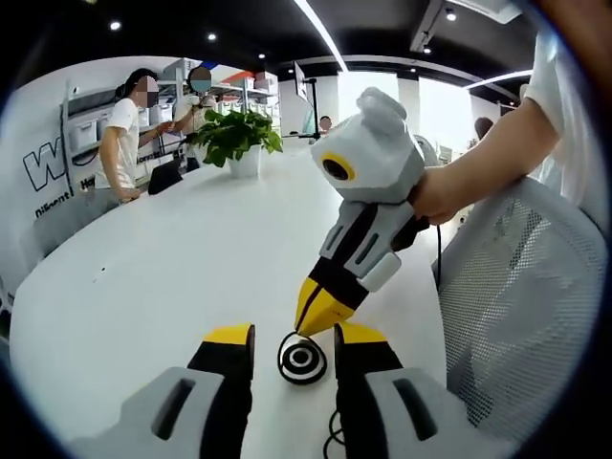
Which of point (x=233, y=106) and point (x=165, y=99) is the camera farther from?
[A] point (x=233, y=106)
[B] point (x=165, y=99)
A
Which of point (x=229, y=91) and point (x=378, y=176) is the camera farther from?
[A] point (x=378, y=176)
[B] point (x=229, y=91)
B
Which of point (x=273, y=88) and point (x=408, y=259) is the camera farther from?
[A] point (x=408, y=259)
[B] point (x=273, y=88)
B
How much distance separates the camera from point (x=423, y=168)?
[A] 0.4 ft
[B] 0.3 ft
A
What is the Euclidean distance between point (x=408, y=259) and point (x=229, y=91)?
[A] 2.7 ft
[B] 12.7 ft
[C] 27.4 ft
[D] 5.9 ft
B
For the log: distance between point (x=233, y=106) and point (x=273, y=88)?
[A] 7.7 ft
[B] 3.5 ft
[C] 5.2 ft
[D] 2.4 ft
C
